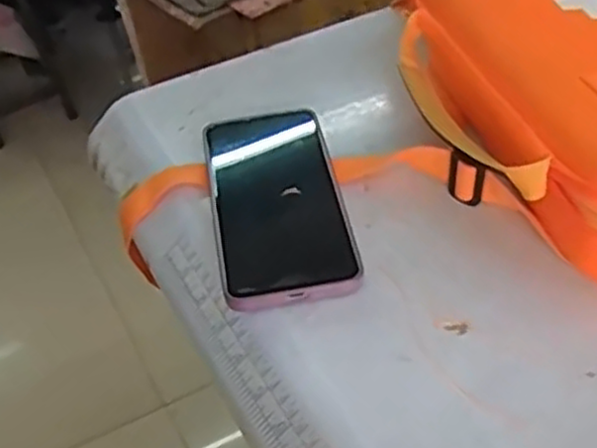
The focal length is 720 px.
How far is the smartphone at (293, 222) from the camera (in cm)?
42.5
